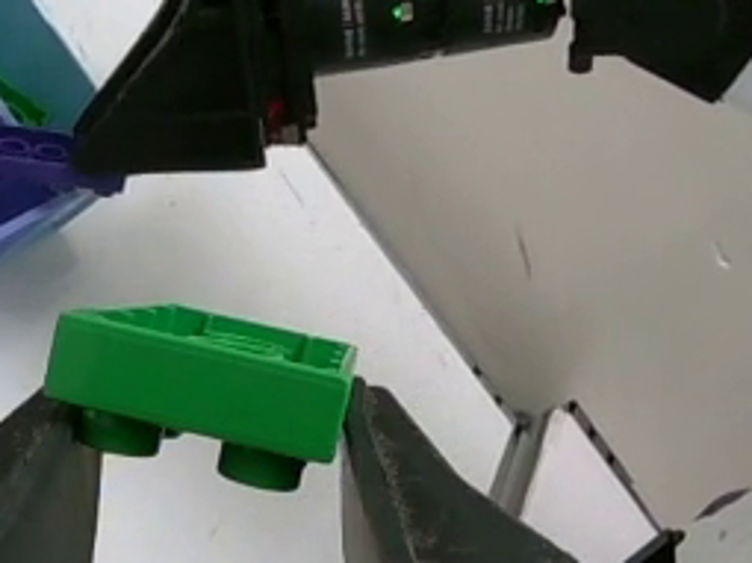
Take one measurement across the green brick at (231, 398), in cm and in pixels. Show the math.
True size ≈ 3.1 cm
Edge pixels: (51, 356), (341, 425)
Apparent size = √((341 - 51)² + (425 - 356)²) = 298 px
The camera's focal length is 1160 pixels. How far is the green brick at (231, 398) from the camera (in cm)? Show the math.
Depth = focal length · true size / apparent size = 1160 · 3.1 / 298 = 12.1 cm
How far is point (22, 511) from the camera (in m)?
0.101
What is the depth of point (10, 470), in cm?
11.0
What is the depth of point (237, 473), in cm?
12.4
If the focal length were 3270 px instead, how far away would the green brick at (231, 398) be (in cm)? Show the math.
Depth = focal length · true size / apparent size = 3270 · 3.1 / 298 = 34.0 cm
